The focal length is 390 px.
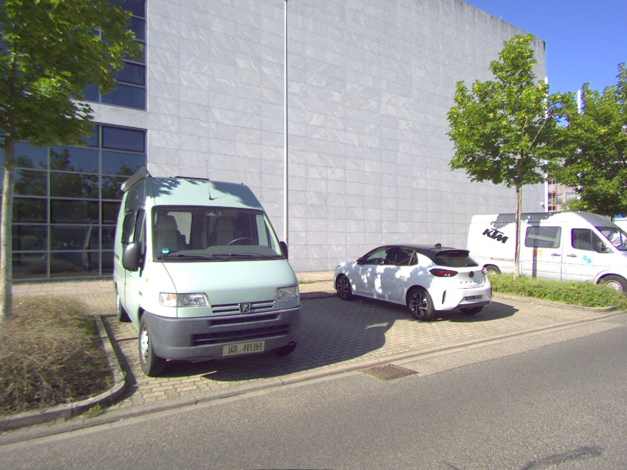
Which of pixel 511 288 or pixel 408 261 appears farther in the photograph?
pixel 511 288

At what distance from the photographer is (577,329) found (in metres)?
7.00

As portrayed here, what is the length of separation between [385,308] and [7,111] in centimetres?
741

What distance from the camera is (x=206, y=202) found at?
5.37 m

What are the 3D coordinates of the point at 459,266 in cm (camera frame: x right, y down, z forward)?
(284, 60, 769)

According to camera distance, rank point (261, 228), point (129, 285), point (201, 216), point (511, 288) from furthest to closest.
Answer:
point (511, 288) > point (201, 216) > point (261, 228) > point (129, 285)

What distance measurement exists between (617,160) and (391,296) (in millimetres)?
13108

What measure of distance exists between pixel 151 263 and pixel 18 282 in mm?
10494

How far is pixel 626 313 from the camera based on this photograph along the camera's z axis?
28.0 ft

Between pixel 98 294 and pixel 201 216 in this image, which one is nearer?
pixel 201 216

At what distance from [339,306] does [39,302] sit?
561 cm

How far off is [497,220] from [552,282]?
367cm

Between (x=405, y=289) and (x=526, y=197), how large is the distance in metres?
24.1

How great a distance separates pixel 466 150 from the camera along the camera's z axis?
11.4 meters

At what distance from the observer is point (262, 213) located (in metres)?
5.70

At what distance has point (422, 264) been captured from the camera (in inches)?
308

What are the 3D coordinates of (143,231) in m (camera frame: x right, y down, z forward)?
(-2.07, -0.04, 4.58)

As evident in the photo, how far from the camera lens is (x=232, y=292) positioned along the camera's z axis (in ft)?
14.0

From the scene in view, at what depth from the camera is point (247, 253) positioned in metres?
4.87

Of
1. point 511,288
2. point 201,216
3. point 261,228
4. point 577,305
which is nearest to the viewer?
point 261,228

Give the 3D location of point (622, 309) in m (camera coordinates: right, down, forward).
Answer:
(6.96, 1.61, 9.05)

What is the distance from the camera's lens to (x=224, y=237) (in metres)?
6.22

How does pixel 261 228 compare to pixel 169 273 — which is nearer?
pixel 169 273
